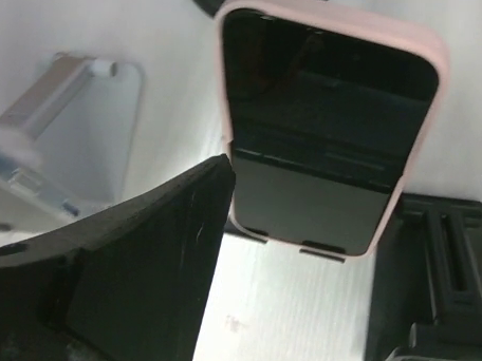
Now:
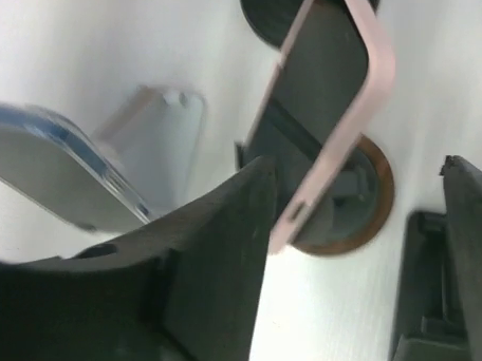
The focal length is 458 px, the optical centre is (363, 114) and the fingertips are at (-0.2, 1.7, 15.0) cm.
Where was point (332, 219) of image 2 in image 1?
[299, 211]
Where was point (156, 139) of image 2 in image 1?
[83, 118]
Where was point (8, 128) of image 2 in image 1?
out of view
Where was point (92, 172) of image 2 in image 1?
out of view
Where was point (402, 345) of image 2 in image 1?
out of view
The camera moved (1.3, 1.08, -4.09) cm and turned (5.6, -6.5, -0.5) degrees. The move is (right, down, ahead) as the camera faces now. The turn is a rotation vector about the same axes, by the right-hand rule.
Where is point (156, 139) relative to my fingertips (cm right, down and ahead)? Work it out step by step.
Match in image 1: (83, 118)
Lens distortion: small
With the camera's turn undone = (83, 118) rotated by (-5.6, 6.5, 0.5) degrees = (149, 159)
Shift in y = 159 - 139 = 20 px
Pixels from centre = 159 - 114 = 45 px
Depth = (focal length * move down - pixels from centre * move ahead) / shift = (458 * 1.08 - 45 * (-4.09)) / 20 = (494.64 - (-184.05)) / 20 = 678.69 / 20 = 33.9 cm
Right of the camera = (x - centre x) * depth / focal length = (156 - 363) * 33.9 / 458 = -15.3 cm
Down from the camera = (y - centre y) * depth / focal length = (139 - 114) * 33.9 / 458 = 1.9 cm
Offset = (right, down, depth) - fingertips = (-15.3, 1.9, 33.9) - (-0.2, 1.7, 15.0) = (-15.1, 0.2, 18.9) cm
Would closing now pinch that exact spot? no
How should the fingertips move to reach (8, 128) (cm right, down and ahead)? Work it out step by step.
Match in image 1: out of view, so can't triangulate
Depth by eye ~ 18.8 cm
Right of the camera = (x - centre x) * depth / focal length = (8 - 363) * 18.8 / 458 = -14.6 cm
Down from the camera = (y - centre y) * depth / focal length = (128 - 114) * 18.8 / 458 = 0.6 cm
Offset = (right, down, depth) - fingertips = (-14.6, 0.6, 18.8) - (-0.2, 1.7, 15.0) = (-14.4, -1.1, 3.8) cm
Would closing now pinch that exact spot? no
